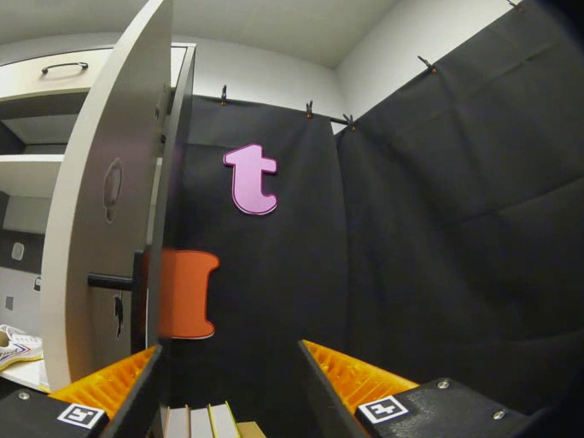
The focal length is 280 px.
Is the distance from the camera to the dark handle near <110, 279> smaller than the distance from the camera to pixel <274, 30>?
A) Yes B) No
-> A) Yes
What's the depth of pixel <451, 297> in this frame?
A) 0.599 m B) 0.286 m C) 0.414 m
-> A) 0.599 m
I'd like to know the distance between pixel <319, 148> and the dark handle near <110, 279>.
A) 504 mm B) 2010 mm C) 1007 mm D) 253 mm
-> C) 1007 mm
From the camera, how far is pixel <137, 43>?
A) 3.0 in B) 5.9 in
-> B) 5.9 in
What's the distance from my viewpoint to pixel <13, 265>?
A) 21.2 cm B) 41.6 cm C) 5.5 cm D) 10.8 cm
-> B) 41.6 cm
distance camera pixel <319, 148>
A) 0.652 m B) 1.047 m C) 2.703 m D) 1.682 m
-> B) 1.047 m
